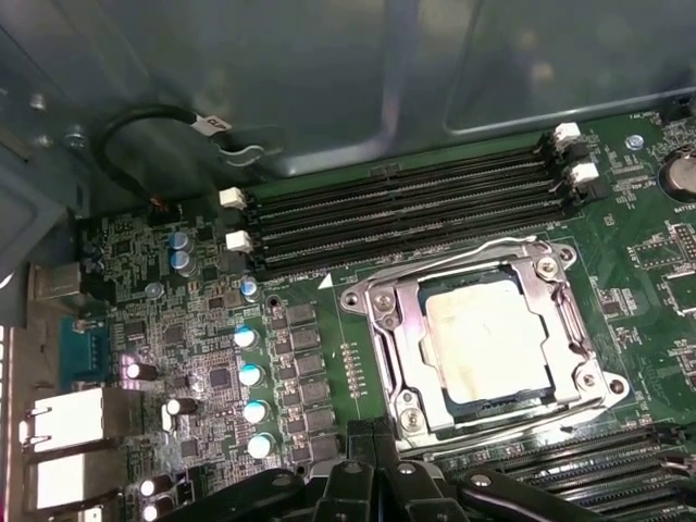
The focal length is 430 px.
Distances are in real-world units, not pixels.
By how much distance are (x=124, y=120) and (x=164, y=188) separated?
1.93 inches

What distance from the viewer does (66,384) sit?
0.163 meters

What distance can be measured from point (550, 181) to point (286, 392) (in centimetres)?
14.5

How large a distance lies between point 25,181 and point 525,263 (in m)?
0.179

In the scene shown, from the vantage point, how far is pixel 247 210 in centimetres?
18.3

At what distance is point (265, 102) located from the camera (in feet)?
0.516

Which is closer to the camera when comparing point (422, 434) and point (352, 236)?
point (422, 434)

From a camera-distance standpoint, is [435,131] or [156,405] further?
[435,131]

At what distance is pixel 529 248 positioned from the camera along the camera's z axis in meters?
0.182

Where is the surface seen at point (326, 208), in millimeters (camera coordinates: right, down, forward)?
(-8, -25, 191)

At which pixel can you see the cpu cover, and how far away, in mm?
(404, 360), 168 mm

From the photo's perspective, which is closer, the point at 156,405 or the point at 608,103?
the point at 156,405

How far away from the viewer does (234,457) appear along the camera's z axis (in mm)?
163

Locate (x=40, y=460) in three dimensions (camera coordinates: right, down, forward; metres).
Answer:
(-0.099, 0.063, 0.138)

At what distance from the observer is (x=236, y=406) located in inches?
6.64

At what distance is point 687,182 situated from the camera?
0.188 metres

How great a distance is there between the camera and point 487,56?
155 millimetres

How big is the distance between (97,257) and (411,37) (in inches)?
6.15
